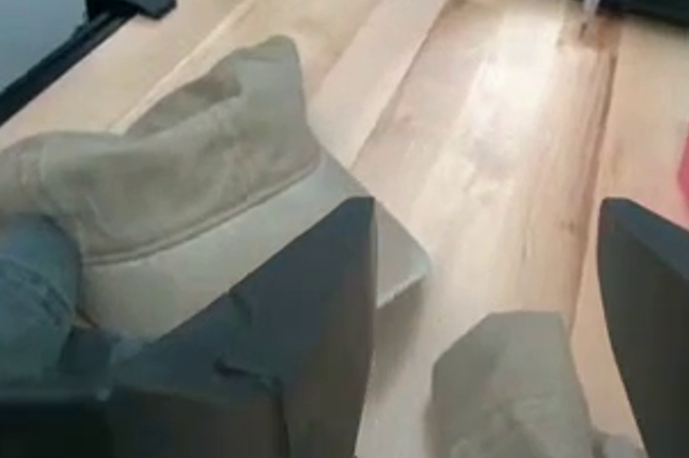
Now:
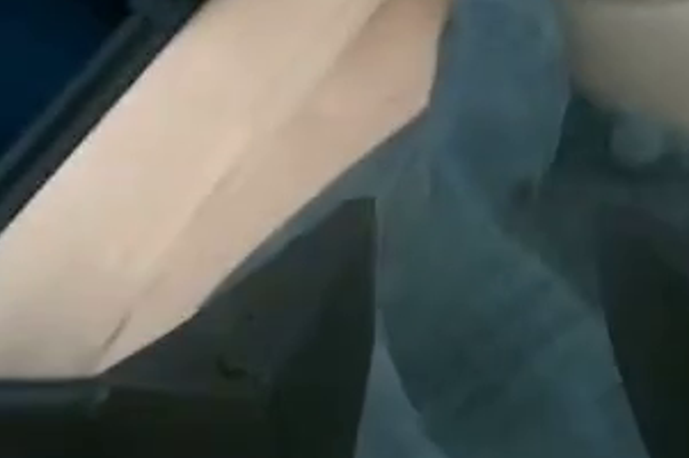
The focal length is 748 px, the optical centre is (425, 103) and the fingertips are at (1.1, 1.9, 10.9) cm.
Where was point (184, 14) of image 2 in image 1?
out of view
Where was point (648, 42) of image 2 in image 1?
[132, 283]
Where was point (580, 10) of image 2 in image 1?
[90, 269]
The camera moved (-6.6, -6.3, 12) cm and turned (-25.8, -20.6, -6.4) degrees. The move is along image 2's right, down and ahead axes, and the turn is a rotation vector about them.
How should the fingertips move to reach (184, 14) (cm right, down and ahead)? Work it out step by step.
In image 1: out of view, so can't triangulate
Estimated depth: about 26.6 cm
Right of the camera = (x - centre x) * depth / focal length = (184 - 425) * 26.6 / 748 = -8.6 cm
Down from the camera = (y - centre y) * depth / focal length = (14 - 103) * 26.6 / 748 = -3.2 cm
From the fingertips = (right, down, depth) - fingertips = (-8.6, -3.2, 26.6) - (1.1, 1.9, 10.9) = (-9.7, -5.1, 15.7) cm
Between the fingers? no
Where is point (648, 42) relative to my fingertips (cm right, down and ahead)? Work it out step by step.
In image 1: (132, 283)
Lens distortion: small
With the camera's turn undone = (132, 283) rotated by (25.8, 20.6, 6.4) degrees = (420, -80)
Shift in x = 420 - 648 = -228 px
Pixels from centre = 420 - 425 = -5 px
Depth = (focal length * move right - pixels from centre * move ahead) / shift = (748 * (-6.6) - (-5) * 12) / (-228) = (-4936.8 - (-60)) / (-228) = -4876.8 / (-228) = 21.4 cm
Right of the camera = (x - centre x) * depth / focal length = (648 - 425) * 21.4 / 748 = 6.4 cm
Down from the camera = (y - centre y) * depth / focal length = (42 - 103) * 21.4 / 748 = -1.7 cm
From the fingertips = (right, down, depth) - fingertips = (6.4, -1.7, 21.4) - (1.1, 1.9, 10.9) = (5.3, -3.6, 10.5) cm
Between the fingers? no
